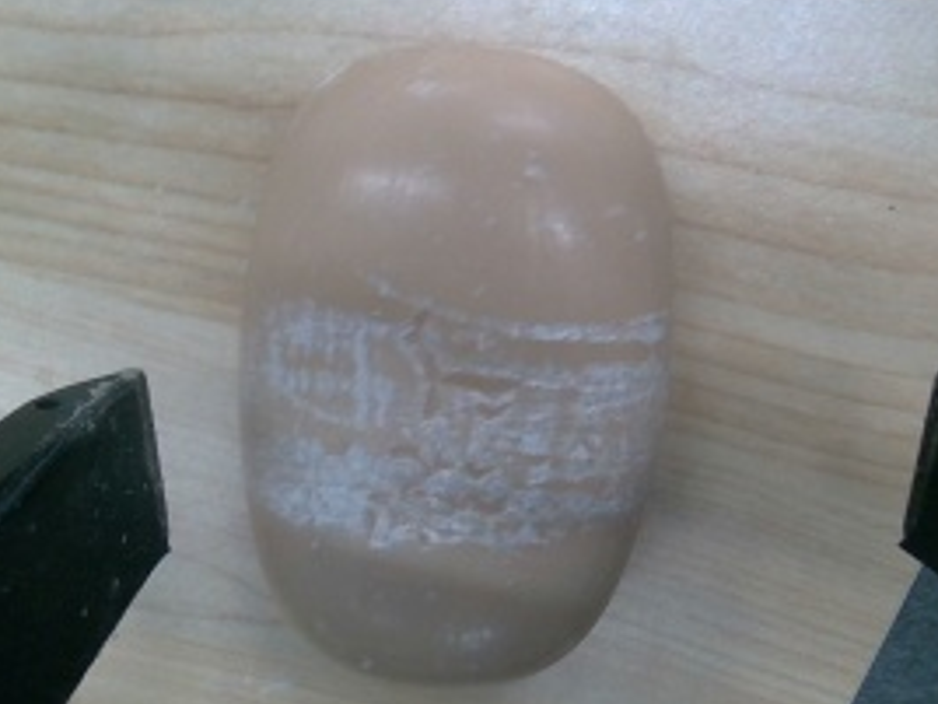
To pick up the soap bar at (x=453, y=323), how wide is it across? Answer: 5.4 centimetres
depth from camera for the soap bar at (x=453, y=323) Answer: 8.0 centimetres
